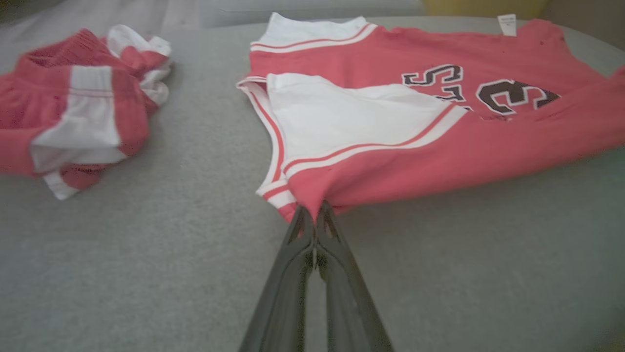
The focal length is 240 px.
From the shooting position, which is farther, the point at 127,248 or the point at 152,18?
the point at 152,18

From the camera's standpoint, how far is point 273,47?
10.49 inches

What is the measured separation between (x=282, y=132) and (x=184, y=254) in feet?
0.333

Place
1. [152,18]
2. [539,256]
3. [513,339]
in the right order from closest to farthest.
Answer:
1. [513,339]
2. [539,256]
3. [152,18]

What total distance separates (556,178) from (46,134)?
35.9cm

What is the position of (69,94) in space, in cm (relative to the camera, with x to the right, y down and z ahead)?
(-14.2, -4.4, 13.5)

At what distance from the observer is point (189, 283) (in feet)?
0.434

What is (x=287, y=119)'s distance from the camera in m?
0.185

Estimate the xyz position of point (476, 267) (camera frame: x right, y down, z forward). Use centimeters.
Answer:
(10.8, 6.4, 15.3)

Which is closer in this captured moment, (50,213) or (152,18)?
(50,213)

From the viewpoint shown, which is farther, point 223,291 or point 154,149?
point 154,149

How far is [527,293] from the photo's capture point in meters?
0.150

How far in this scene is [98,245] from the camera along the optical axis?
0.139 metres

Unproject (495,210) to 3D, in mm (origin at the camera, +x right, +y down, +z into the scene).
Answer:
(136, 31, 173)

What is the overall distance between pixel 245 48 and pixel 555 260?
0.356m

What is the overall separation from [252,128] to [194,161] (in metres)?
0.052

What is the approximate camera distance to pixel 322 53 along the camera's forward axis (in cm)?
26.2

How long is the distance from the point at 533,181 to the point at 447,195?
0.276ft

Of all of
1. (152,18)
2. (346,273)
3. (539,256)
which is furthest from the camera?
(152,18)

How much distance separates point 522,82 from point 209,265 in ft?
1.098

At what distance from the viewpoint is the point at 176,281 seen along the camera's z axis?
0.132 metres

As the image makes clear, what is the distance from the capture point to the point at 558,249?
0.166 m

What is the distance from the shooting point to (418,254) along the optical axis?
5.98 inches
